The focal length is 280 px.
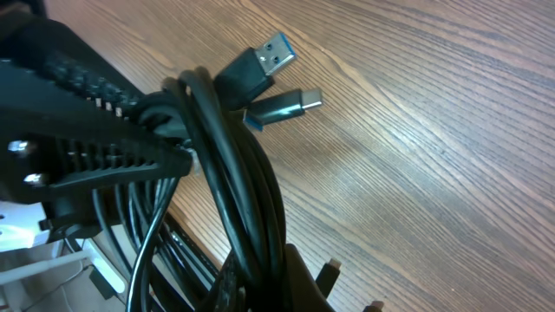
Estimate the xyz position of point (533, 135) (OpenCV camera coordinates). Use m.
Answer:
(0.284, -0.021, 0.306)

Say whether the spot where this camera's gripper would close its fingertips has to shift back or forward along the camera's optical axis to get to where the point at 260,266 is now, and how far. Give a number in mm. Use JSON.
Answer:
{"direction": "back", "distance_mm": 18}

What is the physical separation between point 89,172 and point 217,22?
0.409 meters

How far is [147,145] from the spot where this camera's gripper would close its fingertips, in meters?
0.070

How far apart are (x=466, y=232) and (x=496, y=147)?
10.4 centimetres

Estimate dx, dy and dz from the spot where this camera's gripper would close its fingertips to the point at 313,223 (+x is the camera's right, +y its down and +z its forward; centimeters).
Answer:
(5.4, 6.2, 30.2)

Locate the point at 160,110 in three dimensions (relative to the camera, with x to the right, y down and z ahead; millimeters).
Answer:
(-49, -19, 121)

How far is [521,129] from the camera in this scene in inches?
12.22

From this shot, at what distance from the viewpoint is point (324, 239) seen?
0.390 metres

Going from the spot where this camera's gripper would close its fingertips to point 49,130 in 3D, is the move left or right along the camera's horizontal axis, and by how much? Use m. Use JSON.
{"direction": "left", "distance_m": 0.080}

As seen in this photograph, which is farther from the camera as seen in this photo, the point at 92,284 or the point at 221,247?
the point at 92,284

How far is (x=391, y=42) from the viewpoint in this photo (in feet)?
1.192

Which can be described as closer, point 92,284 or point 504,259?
point 504,259

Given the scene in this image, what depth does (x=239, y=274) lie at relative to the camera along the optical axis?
0.074 metres

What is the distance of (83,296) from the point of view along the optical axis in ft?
5.888

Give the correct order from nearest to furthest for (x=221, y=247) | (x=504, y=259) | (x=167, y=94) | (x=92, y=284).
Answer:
(x=167, y=94) < (x=504, y=259) < (x=221, y=247) < (x=92, y=284)

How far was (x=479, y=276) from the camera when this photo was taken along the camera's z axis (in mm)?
322

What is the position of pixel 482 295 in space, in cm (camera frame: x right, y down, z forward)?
(23.9, 16.2, 32.0)

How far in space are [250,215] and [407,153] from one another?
12.70 inches

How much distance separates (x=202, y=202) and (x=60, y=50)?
379 millimetres

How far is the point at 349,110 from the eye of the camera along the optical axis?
1.251ft

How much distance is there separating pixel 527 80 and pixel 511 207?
0.469ft

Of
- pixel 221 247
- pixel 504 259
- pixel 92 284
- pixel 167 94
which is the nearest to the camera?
pixel 167 94

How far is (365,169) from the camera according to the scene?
1.222 feet

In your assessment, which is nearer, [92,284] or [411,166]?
[411,166]

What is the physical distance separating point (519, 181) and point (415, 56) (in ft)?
0.608

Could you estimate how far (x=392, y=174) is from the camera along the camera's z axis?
360 millimetres
